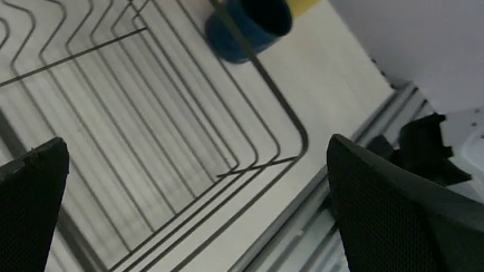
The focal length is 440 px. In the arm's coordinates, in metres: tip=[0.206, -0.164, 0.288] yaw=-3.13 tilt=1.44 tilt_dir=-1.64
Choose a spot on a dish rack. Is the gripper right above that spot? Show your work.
Dish rack: at (69, 44)
Where the gripper would land: (26, 266)
Error right in the picture ≈ 0.003 m
Error up in the picture ≈ 0.226 m
Picture right, in the arm's axes = (cos(yaw), sin(yaw)) = (cos(-3.13), sin(-3.13)) = (-1.000, -0.012)
Picture up, in the arm's axes = (-sin(yaw), cos(yaw)) = (0.012, -1.000)
Move = error right * picture right + error up * picture up = 0.003 * (-1.000, -0.012) + 0.226 * (0.012, -1.000) = (0.000, -0.226) m
Target = tip + move = (0.206, -0.164) + (0.000, -0.226) = (0.206, -0.390) m
Length of the move = sqrt(0.000^2 + (-0.226)^2) = 0.226 m
Lined up (within 0.02 m)? 0.226 >= 0.02, so no
